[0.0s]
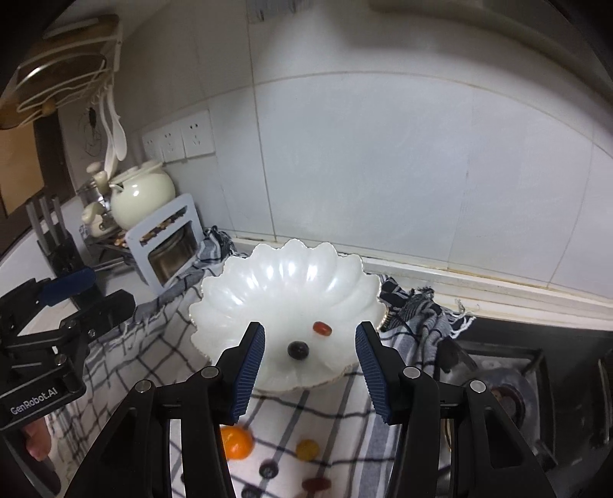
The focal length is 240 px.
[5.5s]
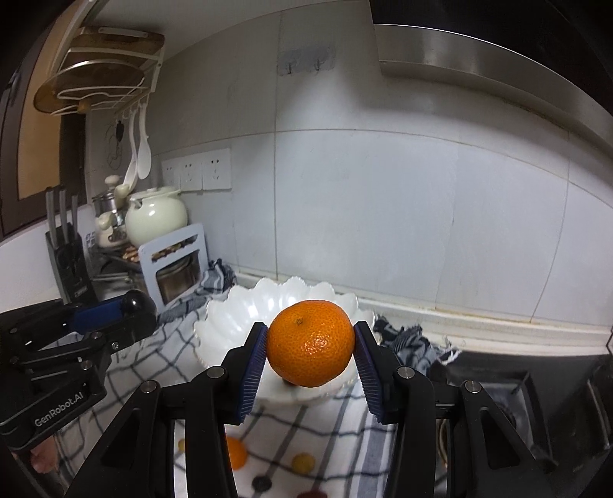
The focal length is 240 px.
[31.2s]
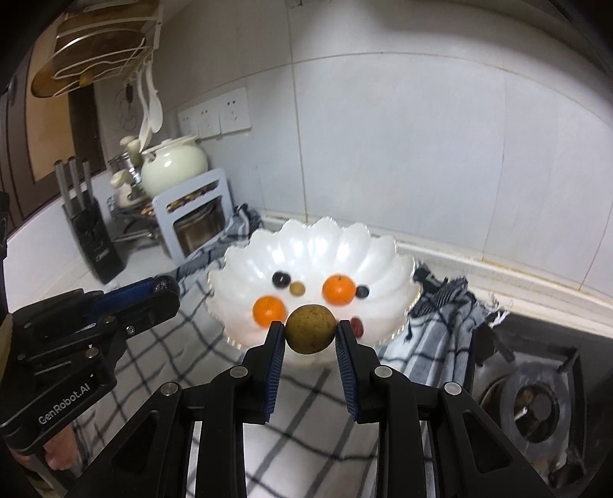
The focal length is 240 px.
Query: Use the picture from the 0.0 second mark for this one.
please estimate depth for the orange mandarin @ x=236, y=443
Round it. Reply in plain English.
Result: Somewhere near 19 centimetres.
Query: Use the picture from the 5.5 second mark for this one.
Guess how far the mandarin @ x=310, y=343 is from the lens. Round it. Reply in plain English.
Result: About 10 centimetres from the camera.
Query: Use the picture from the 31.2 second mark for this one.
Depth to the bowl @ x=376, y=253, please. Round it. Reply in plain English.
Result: That's 37 centimetres.
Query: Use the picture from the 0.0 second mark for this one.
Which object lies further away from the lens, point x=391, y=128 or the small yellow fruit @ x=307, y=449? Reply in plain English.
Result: point x=391, y=128
